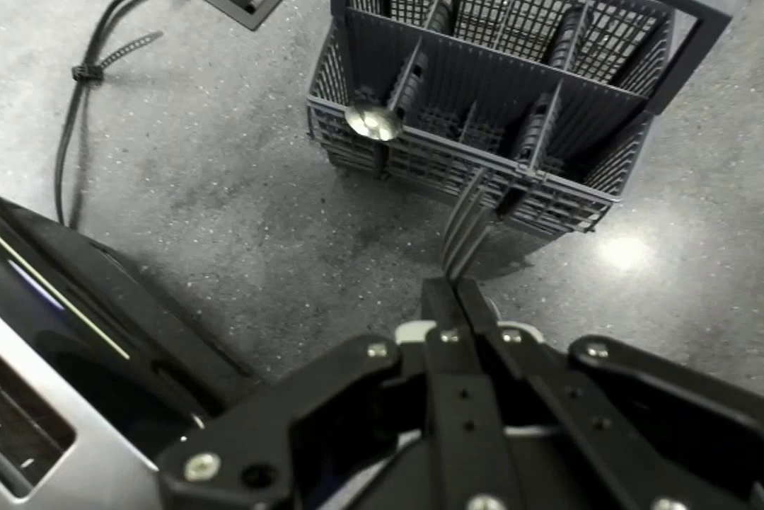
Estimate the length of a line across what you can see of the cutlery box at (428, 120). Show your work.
Physical size ≈ 23.3 cm
Edge pixels: (306, 120), (652, 120)
Size in the image = 652 - 306 = 346 px
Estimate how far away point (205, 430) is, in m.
0.094
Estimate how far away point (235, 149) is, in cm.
48.1
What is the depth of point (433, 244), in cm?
44.6
